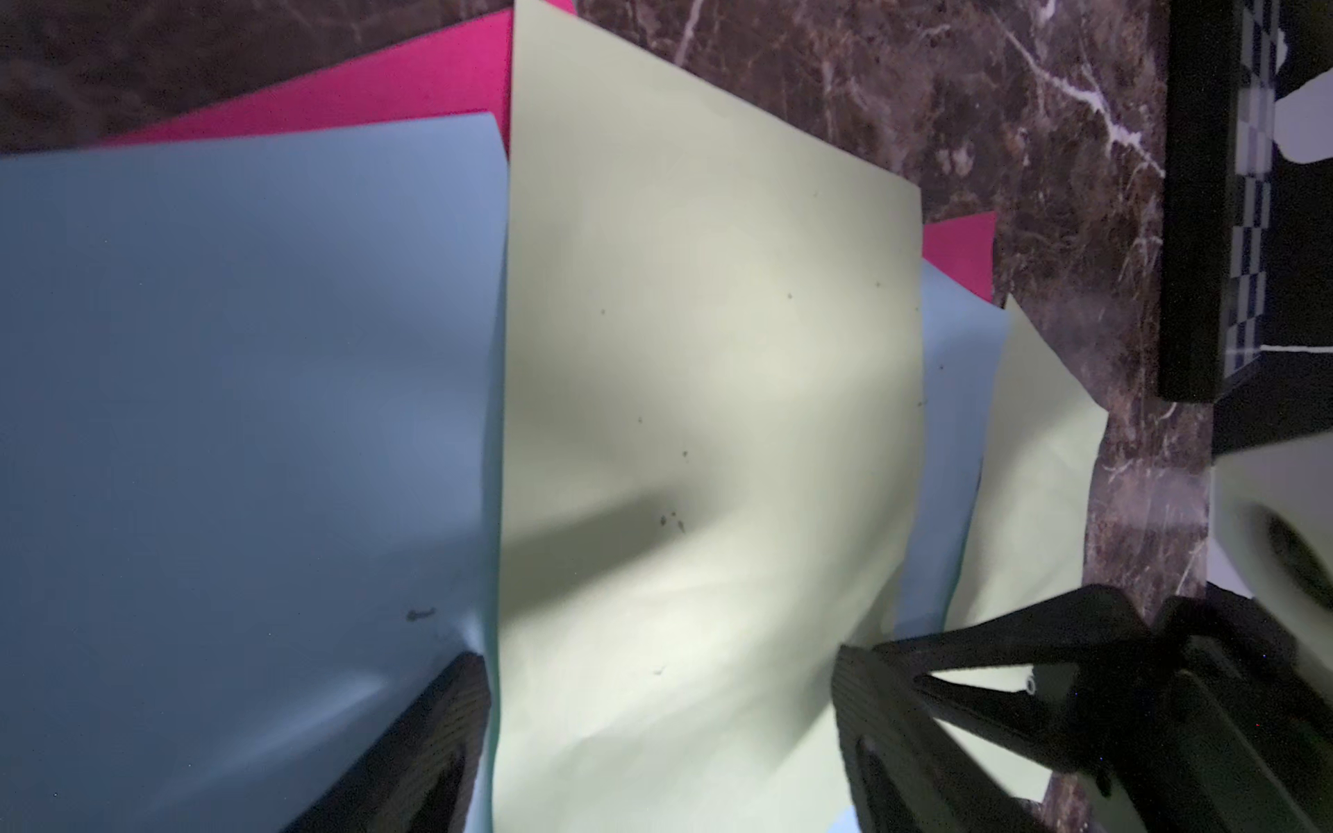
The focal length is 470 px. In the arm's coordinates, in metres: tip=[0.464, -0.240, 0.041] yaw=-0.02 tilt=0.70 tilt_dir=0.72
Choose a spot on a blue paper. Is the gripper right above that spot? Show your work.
Blue paper: pixel (252, 362)
Where the gripper would land: (614, 630)
Offset right in the picture: about -0.065 m
Offset up in the picture: about 0.058 m
Picture right, in the arm's axes = (cos(yaw), sin(yaw)) = (cos(-0.02), sin(-0.02)) = (1.000, -0.020)
Picture up, in the arm's axes = (-sin(yaw), cos(yaw)) = (0.020, 1.000)
Move = offset right * picture right + offset up * picture up = -0.065 * (1.000, -0.020) + 0.058 * (0.020, 1.000) = (-0.064, 0.059) m
Goal = tip + move = (0.464, -0.240) + (-0.064, 0.059) = (0.400, -0.181) m
Length of the move = sqrt((-0.064)^2 + 0.059^2) = 0.087 m
Lined up (within 0.02 m)? 0.087 >= 0.02, so no
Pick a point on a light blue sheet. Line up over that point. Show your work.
Light blue sheet: pixel (965, 327)
Where the gripper would land: (614, 630)
Offset right in the picture: about 0.161 m
Offset up in the picture: about 0.078 m
Picture right, in the arm's axes = (cos(yaw), sin(yaw)) = (cos(-0.02), sin(-0.02)) = (1.000, -0.020)
Picture up, in the arm's axes = (-sin(yaw), cos(yaw)) = (0.020, 1.000)
Move = offset right * picture right + offset up * picture up = 0.161 * (1.000, -0.020) + 0.078 * (0.020, 1.000) = (0.163, 0.075) m
Goal = tip + move = (0.464, -0.240) + (0.163, 0.075) = (0.627, -0.165) m
Length of the move = sqrt(0.163^2 + 0.075^2) = 0.179 m
Lined up to begin with (within 0.02 m)? 0.179 >= 0.02, so no
